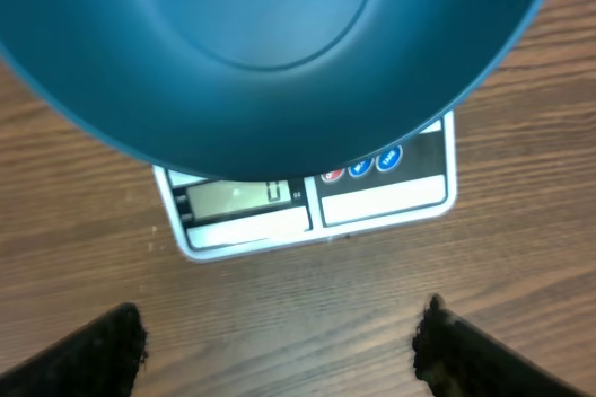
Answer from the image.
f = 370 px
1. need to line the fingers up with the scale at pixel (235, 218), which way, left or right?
Left!
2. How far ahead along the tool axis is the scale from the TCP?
About 10.0 cm.
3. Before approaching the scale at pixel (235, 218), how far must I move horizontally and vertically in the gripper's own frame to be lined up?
Left: 2.7 cm / down: 2.5 cm.
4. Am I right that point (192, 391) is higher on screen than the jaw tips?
No.
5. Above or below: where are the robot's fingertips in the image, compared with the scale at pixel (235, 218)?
Below.
